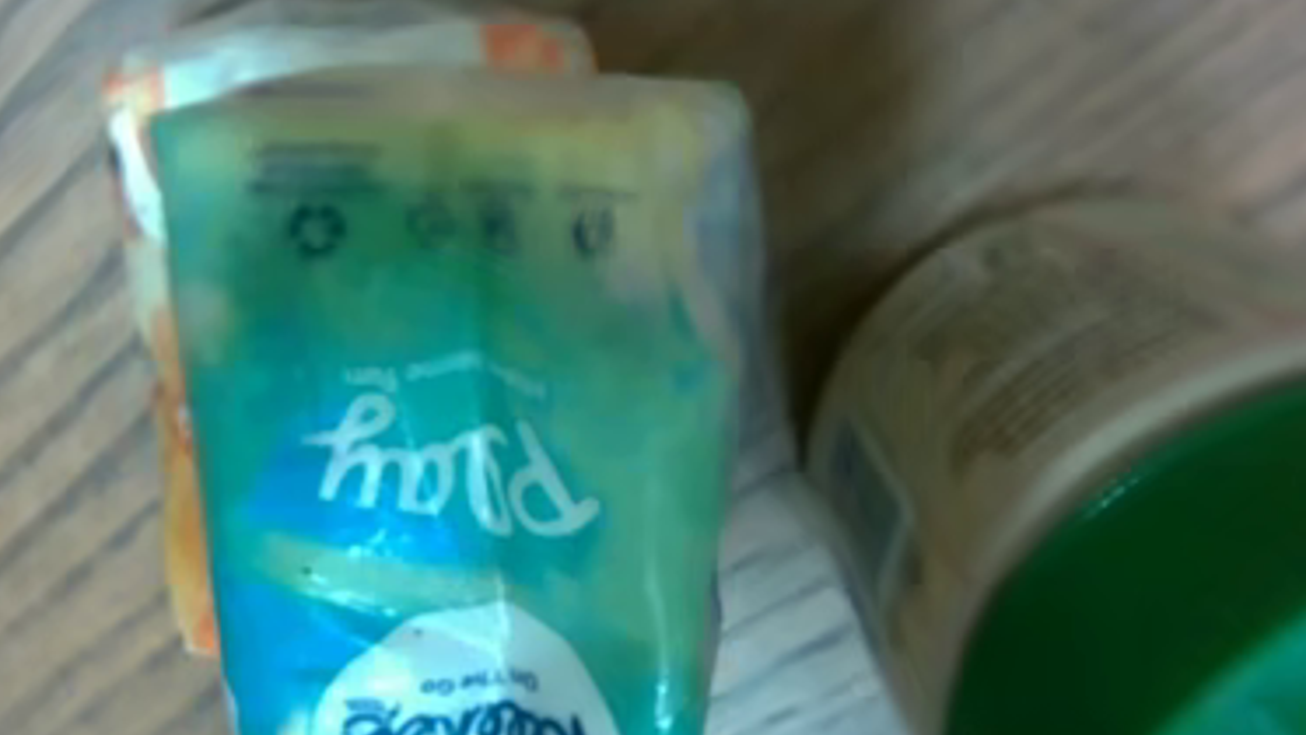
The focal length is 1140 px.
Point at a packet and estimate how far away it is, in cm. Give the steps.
Pixel: (470, 260)
Edges: (198, 436), (729, 460)
Size in pixels = sqrt((729 - 198)**2 + (460 - 436)**2) = 532 px
Physical size ~ 4.7 cm
Distance from the camera = focal length * physical size / size in pixels = 1140 * 4.7 / 532 = 10.1 cm
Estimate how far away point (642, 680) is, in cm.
10.8
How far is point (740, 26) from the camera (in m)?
0.136
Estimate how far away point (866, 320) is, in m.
0.145
